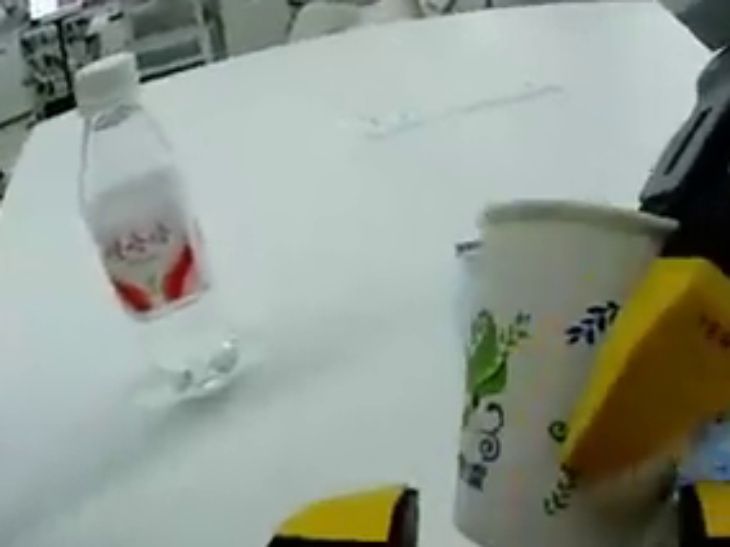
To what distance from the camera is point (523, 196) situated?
42.3cm

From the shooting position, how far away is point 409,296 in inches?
13.39

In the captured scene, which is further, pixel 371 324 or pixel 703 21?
pixel 371 324

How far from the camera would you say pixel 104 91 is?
0.686ft

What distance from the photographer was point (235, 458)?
0.26 metres

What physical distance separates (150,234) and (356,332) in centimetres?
13.6

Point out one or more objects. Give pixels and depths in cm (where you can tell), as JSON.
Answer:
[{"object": "white table", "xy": [402, 152], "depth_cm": 52.0}, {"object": "water bottle", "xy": [145, 242]}, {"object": "white paper cup", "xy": [535, 409], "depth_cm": 10.7}]

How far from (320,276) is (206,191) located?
202 mm

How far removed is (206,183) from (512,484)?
477 mm

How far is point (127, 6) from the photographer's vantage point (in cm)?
264.7

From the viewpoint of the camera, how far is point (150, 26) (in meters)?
2.74

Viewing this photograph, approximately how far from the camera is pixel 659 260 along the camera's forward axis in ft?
0.31

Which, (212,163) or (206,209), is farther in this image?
(212,163)

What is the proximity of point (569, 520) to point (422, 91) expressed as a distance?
646 millimetres

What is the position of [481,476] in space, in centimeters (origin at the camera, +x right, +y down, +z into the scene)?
(2.4, 4.6, 11.5)

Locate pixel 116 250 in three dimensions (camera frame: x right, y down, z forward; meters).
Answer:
(-0.118, -0.009, 0.235)

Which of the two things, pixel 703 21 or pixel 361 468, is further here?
pixel 361 468

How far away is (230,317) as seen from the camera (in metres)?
0.35
